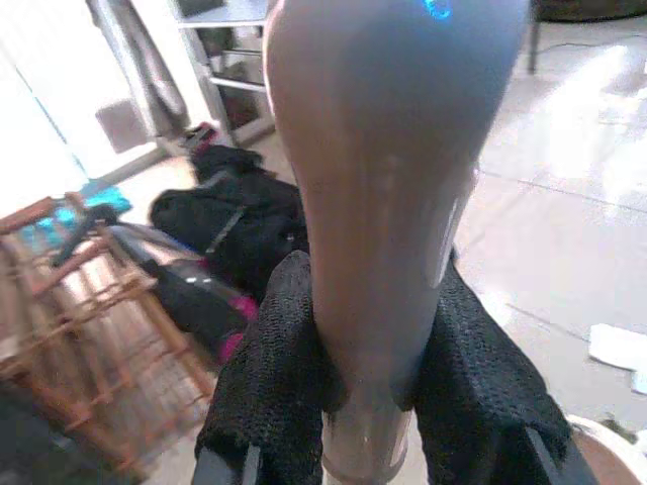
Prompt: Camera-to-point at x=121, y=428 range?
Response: Looks like 84.8 cm.

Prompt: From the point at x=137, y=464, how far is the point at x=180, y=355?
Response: It's about 29.0 cm.

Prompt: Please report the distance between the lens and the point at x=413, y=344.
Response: Somewhere near 6.4 cm.

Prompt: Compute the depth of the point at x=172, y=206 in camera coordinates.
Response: Around 102.3 cm.

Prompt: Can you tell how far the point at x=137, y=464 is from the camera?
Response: Approximately 85.9 cm.

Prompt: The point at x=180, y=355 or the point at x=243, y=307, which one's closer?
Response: The point at x=180, y=355.

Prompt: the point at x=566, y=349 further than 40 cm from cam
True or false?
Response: True.

